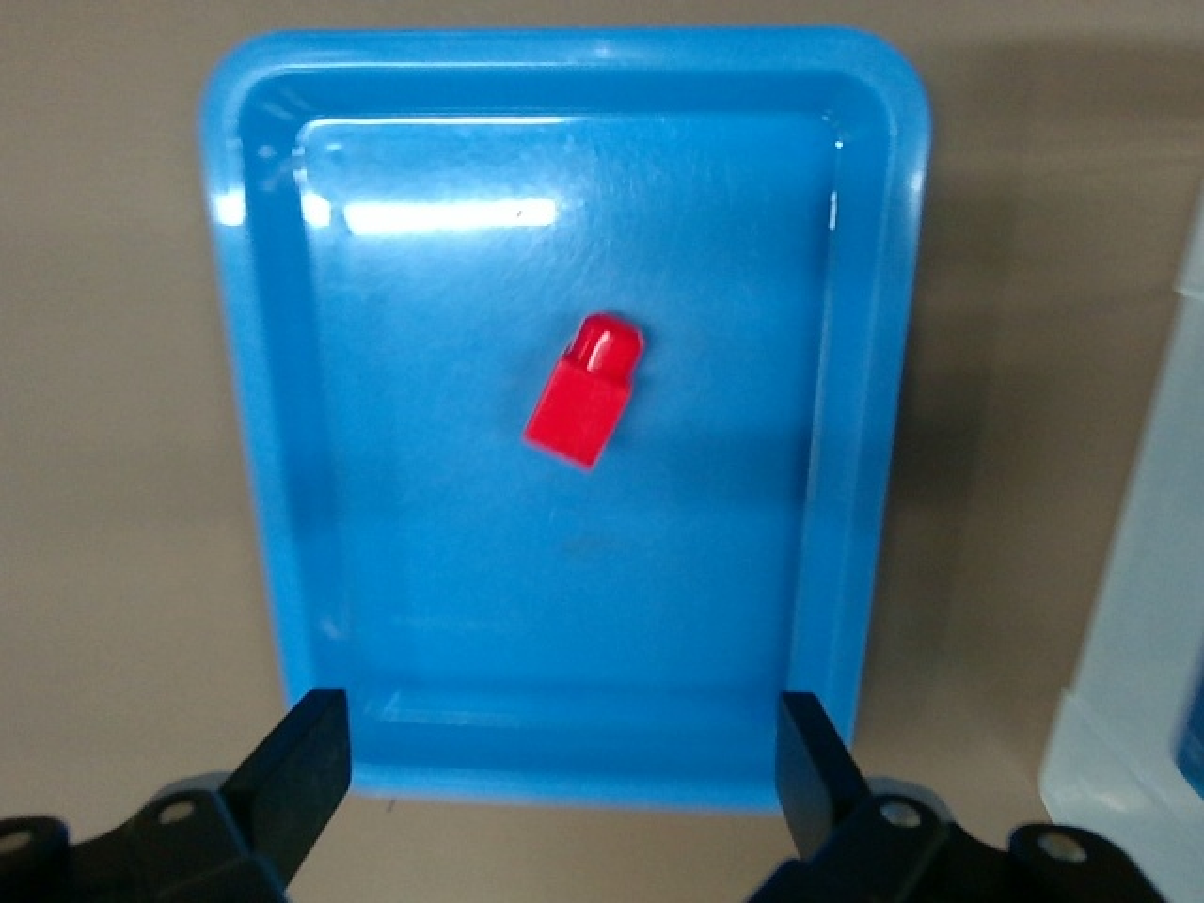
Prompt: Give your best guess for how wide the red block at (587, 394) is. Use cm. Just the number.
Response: 3.2

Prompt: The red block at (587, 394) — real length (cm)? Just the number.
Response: 6.0

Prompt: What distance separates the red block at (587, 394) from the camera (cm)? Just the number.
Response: 28.8

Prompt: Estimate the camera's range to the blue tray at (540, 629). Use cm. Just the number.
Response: 35.5

